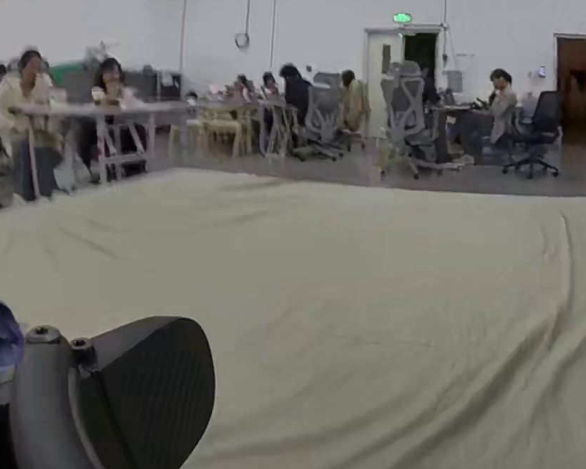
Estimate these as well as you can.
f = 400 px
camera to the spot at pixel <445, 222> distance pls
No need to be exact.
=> Roughly 102 cm.
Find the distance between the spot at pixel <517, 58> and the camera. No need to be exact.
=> Roughly 558 cm.
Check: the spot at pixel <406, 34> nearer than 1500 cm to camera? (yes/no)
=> Yes.
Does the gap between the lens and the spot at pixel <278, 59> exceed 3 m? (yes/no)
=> Yes.
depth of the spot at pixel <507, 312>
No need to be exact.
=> Roughly 57 cm.
